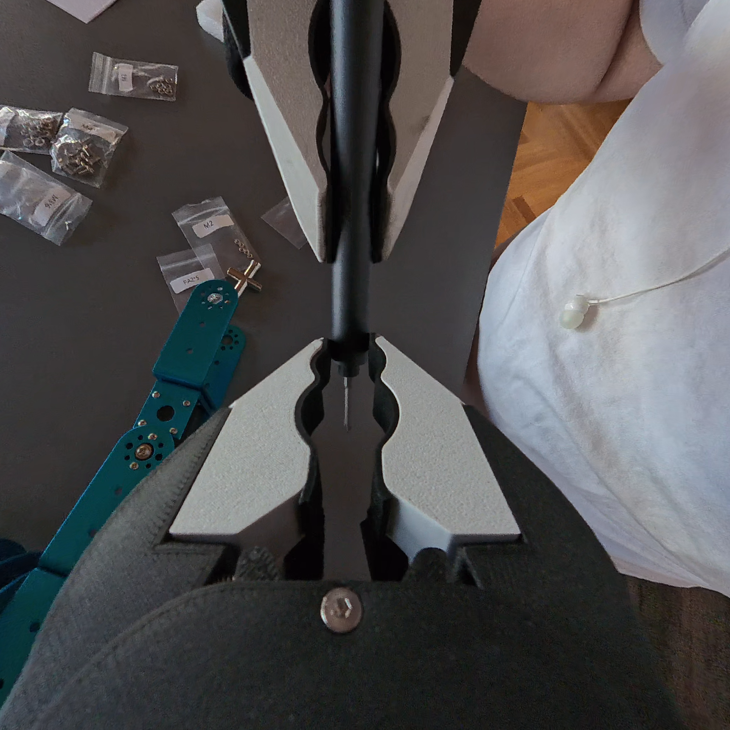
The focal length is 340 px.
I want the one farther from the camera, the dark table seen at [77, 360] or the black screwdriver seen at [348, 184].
the dark table
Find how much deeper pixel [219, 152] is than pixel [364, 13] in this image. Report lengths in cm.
18.2 centimeters
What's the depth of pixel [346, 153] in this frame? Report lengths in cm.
11.5 centimeters
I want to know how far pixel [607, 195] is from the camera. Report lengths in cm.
20.6 centimeters
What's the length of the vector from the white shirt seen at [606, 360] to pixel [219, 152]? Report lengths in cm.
31.8 centimeters
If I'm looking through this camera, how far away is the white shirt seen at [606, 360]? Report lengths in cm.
18.9 centimeters
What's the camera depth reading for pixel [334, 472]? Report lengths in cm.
23.3 centimeters
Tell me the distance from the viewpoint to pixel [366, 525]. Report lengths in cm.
22.7 centimeters
